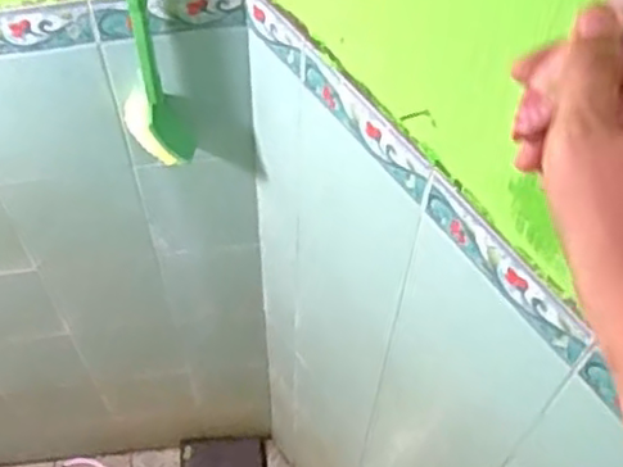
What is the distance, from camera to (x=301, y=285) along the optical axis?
138.3 centimetres

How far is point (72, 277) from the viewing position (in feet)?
4.890

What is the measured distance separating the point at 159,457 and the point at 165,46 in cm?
154.8

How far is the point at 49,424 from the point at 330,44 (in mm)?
1606

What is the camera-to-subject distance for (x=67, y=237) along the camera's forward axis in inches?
54.55

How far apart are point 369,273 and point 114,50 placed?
1.386 ft

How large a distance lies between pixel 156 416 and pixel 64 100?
1240 millimetres

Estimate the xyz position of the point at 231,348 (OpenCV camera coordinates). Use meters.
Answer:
(-0.172, 0.245, 1.845)

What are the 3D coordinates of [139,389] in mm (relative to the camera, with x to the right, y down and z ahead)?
(-400, 362, 1979)

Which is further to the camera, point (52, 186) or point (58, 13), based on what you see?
point (52, 186)

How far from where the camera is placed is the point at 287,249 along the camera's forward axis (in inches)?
53.39

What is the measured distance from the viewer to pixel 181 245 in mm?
1446

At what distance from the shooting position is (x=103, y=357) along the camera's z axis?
1788mm

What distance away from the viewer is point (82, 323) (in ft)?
5.471

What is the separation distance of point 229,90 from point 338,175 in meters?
0.221

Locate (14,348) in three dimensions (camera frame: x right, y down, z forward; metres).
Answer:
(-0.643, 0.251, 1.816)

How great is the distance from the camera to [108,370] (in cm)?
184.9

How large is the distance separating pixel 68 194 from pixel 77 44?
34.9cm

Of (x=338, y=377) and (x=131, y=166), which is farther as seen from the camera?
(x=338, y=377)

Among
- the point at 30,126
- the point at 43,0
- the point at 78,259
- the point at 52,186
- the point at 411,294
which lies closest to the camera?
the point at 43,0

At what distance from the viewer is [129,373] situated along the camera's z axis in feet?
6.185

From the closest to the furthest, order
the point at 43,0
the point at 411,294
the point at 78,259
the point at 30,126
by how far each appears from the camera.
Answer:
the point at 43,0, the point at 411,294, the point at 30,126, the point at 78,259

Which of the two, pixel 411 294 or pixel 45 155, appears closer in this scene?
pixel 411 294
